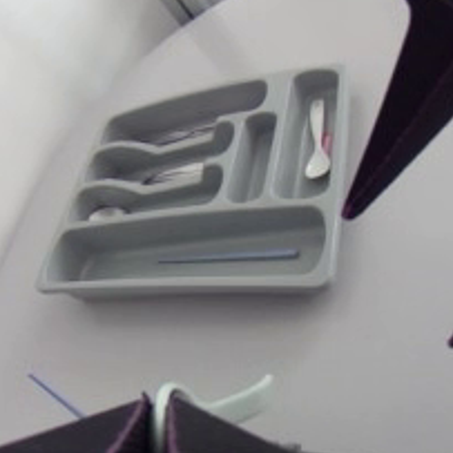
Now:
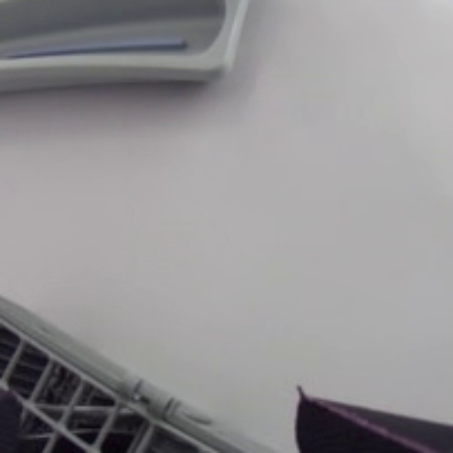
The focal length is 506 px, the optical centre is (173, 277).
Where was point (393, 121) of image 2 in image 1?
out of view
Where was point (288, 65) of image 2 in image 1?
[377, 268]
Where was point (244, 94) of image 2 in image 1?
[346, 299]
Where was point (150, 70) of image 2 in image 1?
[273, 289]
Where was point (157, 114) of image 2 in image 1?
[282, 318]
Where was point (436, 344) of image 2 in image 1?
out of view
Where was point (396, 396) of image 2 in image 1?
out of view
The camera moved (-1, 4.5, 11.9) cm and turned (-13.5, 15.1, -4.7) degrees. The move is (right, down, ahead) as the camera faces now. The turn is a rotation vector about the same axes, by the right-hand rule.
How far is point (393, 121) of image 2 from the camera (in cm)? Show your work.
Same point in image 1: out of view, so can't triangulate
Depth: about 27.9 cm
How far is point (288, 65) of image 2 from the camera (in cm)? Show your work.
Same point in image 1: (377, 268)
Lens distortion: too large to triangulate
Depth: about 31.7 cm
